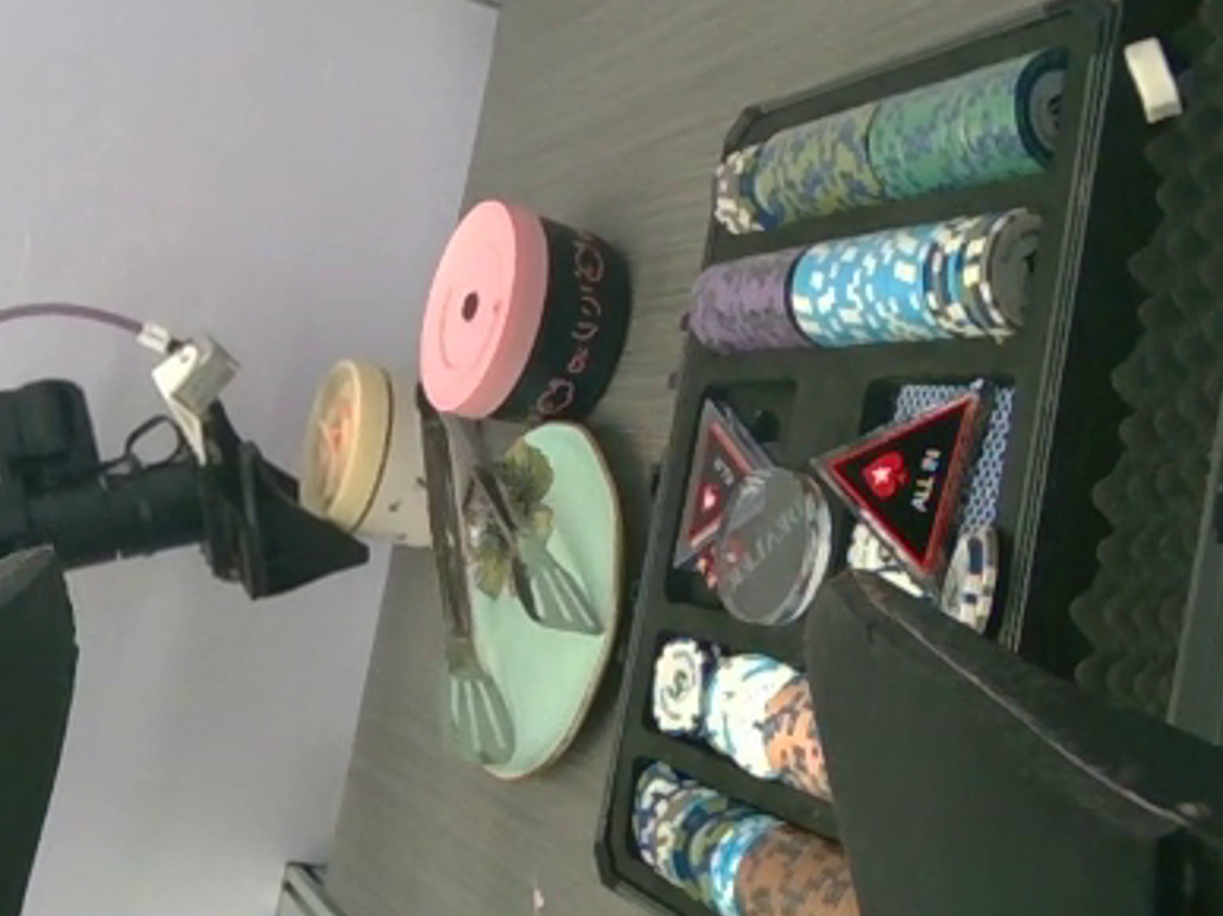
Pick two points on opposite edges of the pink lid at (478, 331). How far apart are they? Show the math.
Real span ≈ 11.8 cm
Endpoints: (459, 416), (508, 206)
Span in the image = √((508 − 459)² + (416 − 206)²) = 216 px
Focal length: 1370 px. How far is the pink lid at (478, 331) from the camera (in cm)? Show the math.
Distance = focal length × real span ÷ span in the image = 1370 × 11.8 ÷ 216 = 74.8 cm
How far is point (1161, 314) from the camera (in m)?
0.357
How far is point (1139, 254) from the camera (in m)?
0.378
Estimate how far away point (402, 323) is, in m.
1.106
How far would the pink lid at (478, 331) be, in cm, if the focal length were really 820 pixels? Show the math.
Distance = focal length × real span ÷ span in the image = 820 × 11.8 ÷ 216 = 44.8 cm
